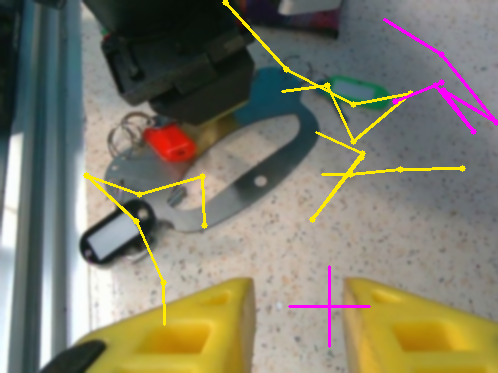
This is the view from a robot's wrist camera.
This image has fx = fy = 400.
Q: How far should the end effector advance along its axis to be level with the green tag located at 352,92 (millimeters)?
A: About 205mm.
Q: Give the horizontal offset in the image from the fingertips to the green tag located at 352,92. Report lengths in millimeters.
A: 40mm to the right.
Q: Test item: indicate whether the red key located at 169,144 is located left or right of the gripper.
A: Left.
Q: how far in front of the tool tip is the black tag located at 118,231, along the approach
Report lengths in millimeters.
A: About 111mm.
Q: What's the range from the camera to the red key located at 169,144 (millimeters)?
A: About 250mm.
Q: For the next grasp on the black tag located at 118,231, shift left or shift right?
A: Left.
